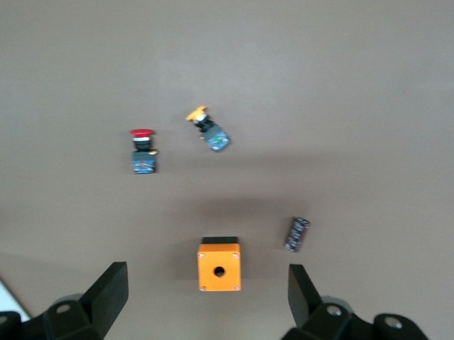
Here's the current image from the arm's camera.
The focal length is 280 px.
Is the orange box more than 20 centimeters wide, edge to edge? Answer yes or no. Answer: no
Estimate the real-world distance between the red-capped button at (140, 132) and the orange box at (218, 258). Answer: Straight line: 26.0 centimeters.
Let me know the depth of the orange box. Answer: It's roughly 48.6 centimeters from the lens.
